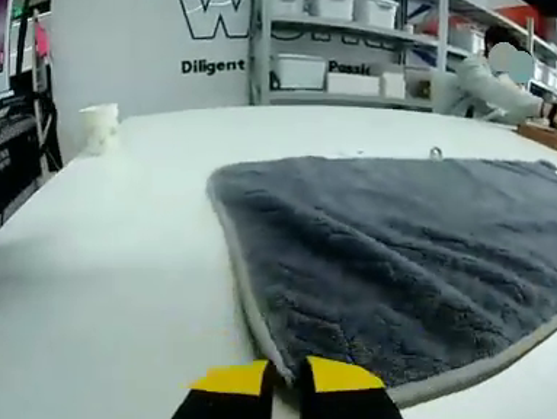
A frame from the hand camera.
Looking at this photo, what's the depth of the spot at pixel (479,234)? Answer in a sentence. The spot at pixel (479,234) lies at roughly 8.9 inches from the camera.
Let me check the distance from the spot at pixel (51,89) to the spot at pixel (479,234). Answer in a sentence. The Euclidean distance from the spot at pixel (51,89) to the spot at pixel (479,234) measures 106.0 inches.
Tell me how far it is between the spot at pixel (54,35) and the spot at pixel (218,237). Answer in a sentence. As the crow flies, the spot at pixel (54,35) to the spot at pixel (218,237) is 103.8 inches.
